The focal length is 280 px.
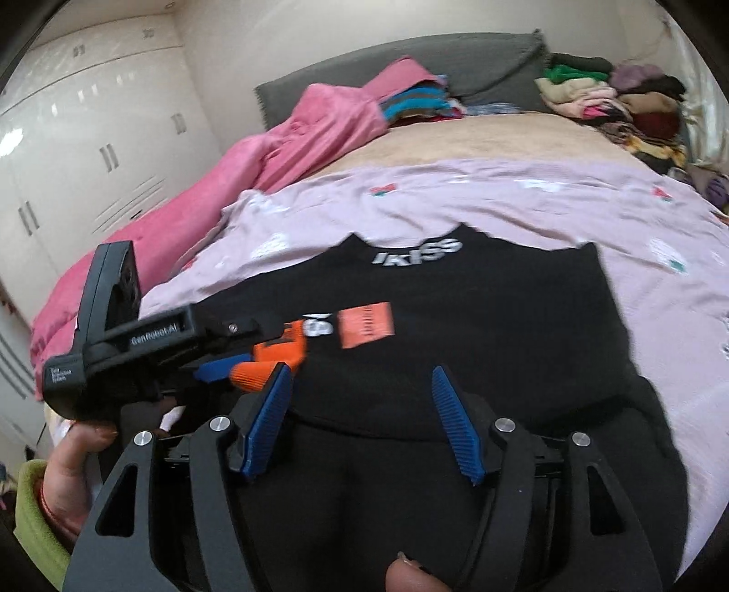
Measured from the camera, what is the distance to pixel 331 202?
485 mm

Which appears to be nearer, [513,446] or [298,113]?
[513,446]

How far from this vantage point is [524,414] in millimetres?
145

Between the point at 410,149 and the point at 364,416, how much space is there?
88.1cm

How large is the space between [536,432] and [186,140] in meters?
2.898

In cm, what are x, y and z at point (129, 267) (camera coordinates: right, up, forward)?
(-16.3, 2.2, 14.3)

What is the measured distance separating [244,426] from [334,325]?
0.174m

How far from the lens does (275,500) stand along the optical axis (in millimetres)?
140

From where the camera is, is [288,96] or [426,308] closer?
[426,308]

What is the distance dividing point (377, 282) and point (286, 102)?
6.936 ft

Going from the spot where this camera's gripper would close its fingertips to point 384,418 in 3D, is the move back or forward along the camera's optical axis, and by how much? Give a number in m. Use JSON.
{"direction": "forward", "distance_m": 0.042}

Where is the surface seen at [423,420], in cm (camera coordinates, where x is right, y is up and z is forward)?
(3.9, -7.8, 16.4)

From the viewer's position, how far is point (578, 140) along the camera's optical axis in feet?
2.088

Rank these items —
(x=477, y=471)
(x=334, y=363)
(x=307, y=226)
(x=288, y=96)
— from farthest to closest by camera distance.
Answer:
(x=288, y=96)
(x=307, y=226)
(x=334, y=363)
(x=477, y=471)

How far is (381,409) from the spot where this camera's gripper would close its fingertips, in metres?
0.062

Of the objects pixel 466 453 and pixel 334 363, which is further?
pixel 334 363

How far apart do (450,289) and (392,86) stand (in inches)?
62.12

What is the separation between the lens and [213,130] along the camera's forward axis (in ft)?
7.002

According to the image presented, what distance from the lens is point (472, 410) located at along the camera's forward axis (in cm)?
8.3

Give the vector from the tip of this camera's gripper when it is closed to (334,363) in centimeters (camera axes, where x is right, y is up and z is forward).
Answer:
(-2.3, -1.4, 8.5)

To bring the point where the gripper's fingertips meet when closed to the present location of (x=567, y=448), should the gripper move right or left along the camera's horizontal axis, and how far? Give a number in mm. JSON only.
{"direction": "right", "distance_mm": 59}

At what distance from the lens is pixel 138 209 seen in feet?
5.122

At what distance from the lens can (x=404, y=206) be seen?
42.3 centimetres

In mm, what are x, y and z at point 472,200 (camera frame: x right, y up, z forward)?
(166, 148, 379)

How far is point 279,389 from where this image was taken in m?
0.100

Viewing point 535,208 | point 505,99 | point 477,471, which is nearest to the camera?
point 477,471

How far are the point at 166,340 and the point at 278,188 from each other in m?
0.783
